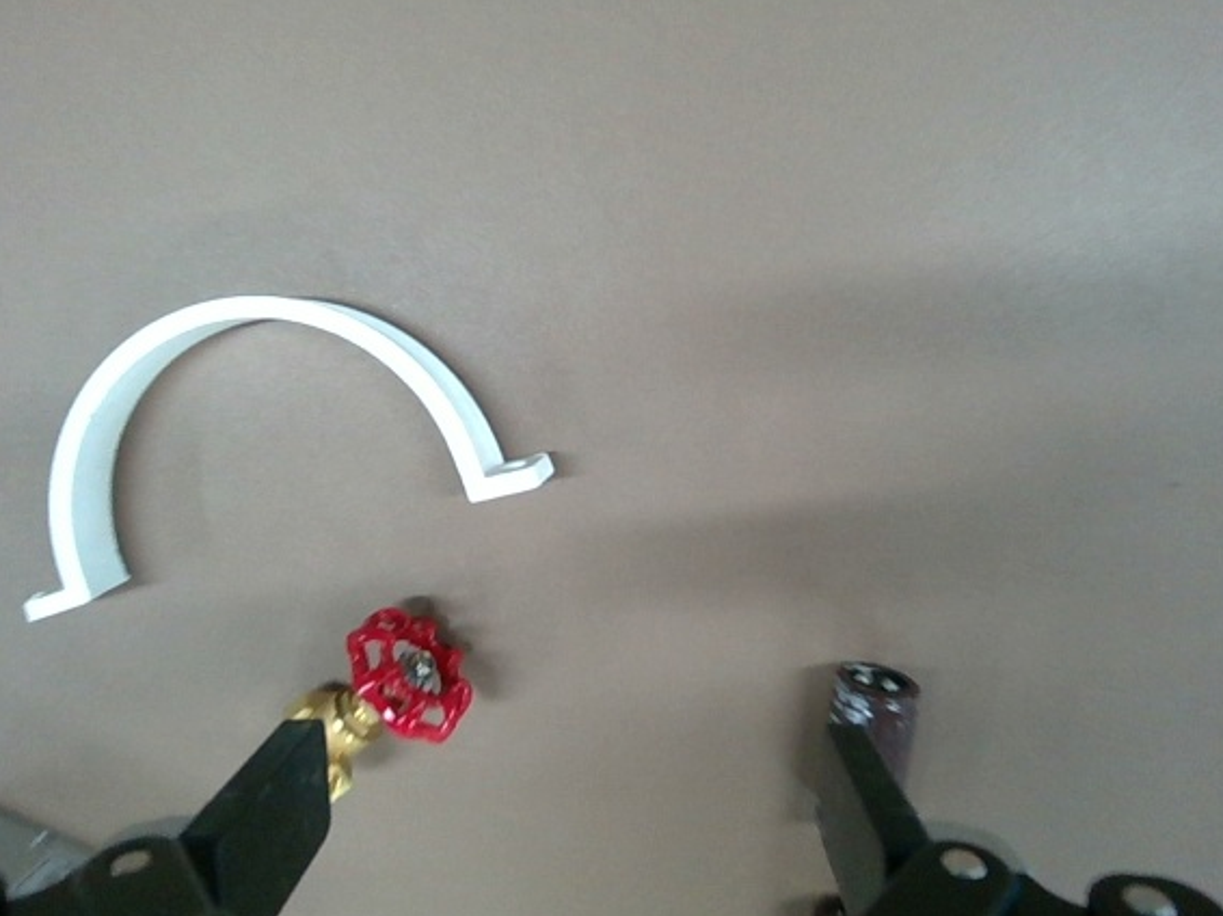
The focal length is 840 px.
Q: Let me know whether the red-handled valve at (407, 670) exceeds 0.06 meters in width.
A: nope
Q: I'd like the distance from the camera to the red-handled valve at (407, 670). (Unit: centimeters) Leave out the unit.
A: 29.1
